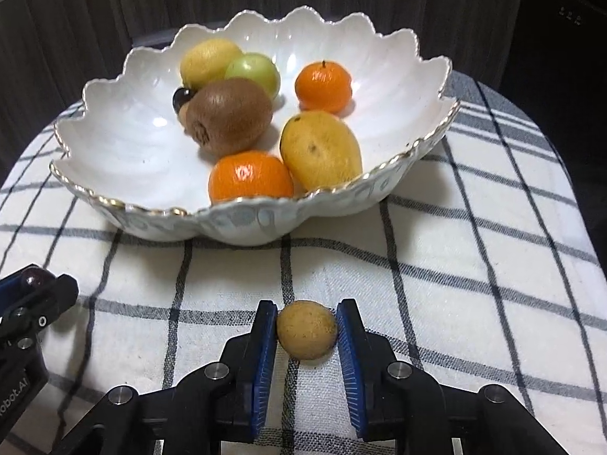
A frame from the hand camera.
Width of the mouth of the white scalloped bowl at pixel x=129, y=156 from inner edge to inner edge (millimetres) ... 274
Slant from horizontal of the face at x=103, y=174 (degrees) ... 57
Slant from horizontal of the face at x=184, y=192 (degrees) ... 3
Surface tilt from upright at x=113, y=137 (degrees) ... 36
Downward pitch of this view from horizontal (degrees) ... 52
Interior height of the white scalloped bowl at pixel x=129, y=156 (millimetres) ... 62
